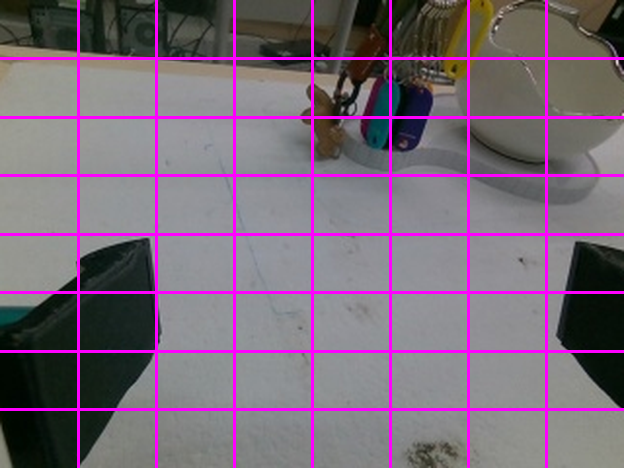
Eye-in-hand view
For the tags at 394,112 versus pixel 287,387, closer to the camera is pixel 287,387.
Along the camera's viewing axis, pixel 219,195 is 10.0 inches out.
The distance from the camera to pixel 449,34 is 10.6 inches.
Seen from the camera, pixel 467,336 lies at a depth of 8.4 inches.
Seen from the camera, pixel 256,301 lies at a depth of 7.9 inches.
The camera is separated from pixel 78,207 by 8.7 inches.
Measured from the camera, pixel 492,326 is 8.7 inches away.
